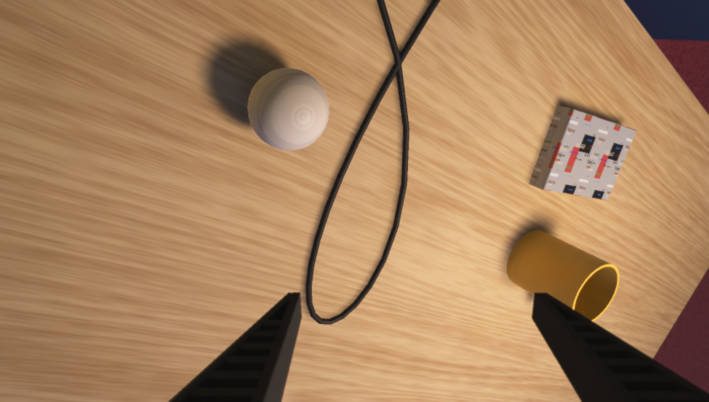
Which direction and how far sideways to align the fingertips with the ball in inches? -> 2.4in left or so.
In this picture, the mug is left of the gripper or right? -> I'd say right.
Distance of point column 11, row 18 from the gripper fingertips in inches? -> Close to 11.3in.
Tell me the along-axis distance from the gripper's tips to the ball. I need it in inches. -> Around 8.1in forward.
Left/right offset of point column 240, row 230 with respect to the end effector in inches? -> From here, 4.4in left.
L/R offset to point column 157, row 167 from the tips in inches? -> 6.2in left, roughly.
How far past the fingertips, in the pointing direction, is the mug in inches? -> 14.0in or so.
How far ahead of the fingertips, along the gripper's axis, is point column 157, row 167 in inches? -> Roughly 8.6in.
